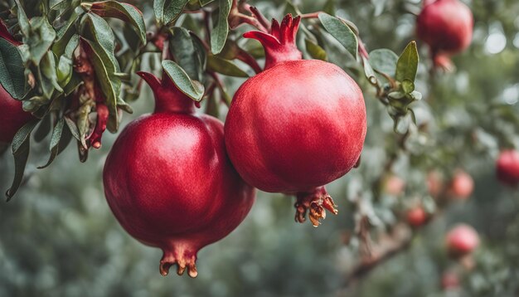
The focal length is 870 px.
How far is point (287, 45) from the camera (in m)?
0.542
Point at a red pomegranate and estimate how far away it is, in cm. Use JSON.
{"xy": [296, 124], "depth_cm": 48.3}
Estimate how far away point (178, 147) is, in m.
0.514
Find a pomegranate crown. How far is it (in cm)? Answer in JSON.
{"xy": [278, 41], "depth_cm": 54.4}
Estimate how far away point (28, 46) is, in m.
0.476
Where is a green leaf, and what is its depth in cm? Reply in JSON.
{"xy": [20, 155], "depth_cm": 54.1}
